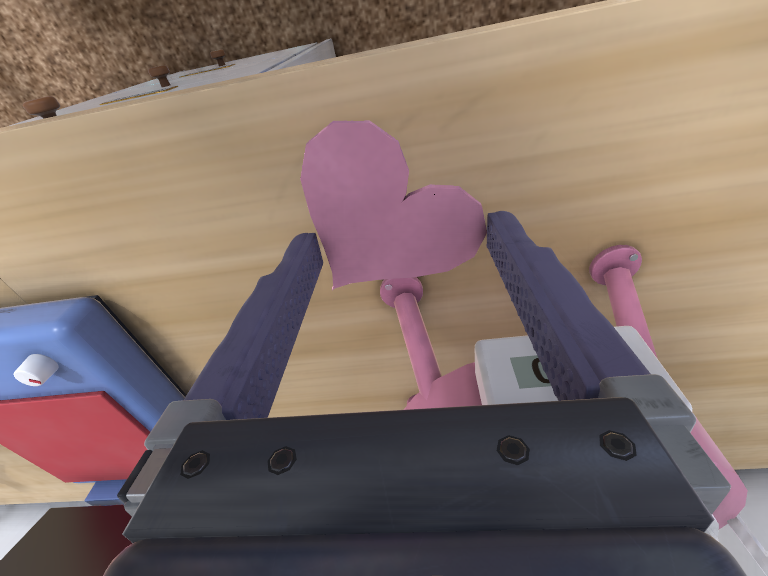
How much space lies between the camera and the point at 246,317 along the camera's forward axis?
0.11 metres

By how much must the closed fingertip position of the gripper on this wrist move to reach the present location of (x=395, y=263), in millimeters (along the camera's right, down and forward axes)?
(-3, 11, 6)

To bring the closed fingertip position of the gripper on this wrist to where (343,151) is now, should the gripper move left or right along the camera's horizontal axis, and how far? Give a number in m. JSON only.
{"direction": "left", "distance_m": 0.024}

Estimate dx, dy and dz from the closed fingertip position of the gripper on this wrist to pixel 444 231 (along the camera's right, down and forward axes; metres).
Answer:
(0.019, -0.003, -0.006)

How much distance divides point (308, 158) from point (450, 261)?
79 mm

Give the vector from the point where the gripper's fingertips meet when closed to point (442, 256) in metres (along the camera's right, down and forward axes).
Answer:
(0.020, 0.008, 0.003)

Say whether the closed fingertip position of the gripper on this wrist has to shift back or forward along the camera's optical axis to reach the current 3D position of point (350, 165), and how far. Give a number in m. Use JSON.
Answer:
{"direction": "back", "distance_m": 0.024}

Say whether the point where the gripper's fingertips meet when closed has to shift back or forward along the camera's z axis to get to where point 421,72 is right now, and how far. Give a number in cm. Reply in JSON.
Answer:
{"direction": "forward", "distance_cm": 3.3}

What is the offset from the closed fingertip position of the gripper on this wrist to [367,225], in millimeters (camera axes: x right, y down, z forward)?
(-16, -5, -7)

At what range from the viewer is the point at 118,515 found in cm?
38.6

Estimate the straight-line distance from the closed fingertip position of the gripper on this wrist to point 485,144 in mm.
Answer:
104

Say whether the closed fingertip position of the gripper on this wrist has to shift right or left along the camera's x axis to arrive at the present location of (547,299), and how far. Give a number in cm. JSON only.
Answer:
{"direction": "right", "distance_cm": 3.8}

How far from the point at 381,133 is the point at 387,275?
0.07 metres

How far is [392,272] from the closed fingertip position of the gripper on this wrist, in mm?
18

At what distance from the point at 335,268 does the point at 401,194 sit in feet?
0.17

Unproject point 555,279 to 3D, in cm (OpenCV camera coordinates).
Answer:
(5.2, -0.3, 10.7)

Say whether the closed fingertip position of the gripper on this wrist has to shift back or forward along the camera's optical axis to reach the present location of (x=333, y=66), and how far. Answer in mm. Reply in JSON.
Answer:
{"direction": "forward", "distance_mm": 32}

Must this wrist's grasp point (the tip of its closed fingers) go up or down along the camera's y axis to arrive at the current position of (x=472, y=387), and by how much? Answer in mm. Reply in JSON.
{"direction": "down", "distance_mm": 81}

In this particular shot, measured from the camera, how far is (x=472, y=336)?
0.33 metres

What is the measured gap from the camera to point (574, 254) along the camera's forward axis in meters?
0.27
